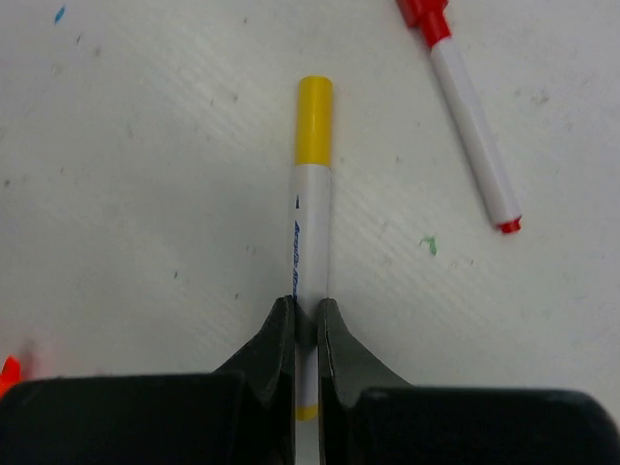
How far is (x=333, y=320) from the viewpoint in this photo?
0.11m

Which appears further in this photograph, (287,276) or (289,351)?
(287,276)

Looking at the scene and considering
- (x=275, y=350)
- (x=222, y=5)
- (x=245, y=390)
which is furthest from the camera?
(x=222, y=5)

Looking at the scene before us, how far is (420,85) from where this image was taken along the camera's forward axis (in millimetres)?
151

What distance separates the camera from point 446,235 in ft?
0.51

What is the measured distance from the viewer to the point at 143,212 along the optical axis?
0.15 meters

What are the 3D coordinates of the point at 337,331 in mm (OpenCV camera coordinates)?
(7, 25, 104)

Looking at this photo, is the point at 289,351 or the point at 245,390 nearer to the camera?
the point at 245,390

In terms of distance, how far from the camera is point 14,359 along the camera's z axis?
0.14 metres

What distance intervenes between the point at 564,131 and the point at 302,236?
10.6cm

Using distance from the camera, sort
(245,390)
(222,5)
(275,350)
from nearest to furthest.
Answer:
(245,390), (275,350), (222,5)

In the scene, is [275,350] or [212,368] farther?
[212,368]

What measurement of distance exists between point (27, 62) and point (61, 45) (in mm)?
14

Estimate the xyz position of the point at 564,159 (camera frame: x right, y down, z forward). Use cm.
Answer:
(9.6, -2.8, 15.4)

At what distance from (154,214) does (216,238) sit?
0.03m

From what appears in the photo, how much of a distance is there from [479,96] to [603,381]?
0.12 meters

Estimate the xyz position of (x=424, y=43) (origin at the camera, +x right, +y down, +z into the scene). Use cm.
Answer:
(4.2, -6.9, 15.0)

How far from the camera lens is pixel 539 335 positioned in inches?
6.20

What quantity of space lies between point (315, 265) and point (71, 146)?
0.10 meters

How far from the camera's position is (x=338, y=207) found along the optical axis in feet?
0.50

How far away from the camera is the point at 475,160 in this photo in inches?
5.85

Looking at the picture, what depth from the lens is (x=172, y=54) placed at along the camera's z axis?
0.15 m

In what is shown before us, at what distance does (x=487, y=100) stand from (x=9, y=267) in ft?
0.62
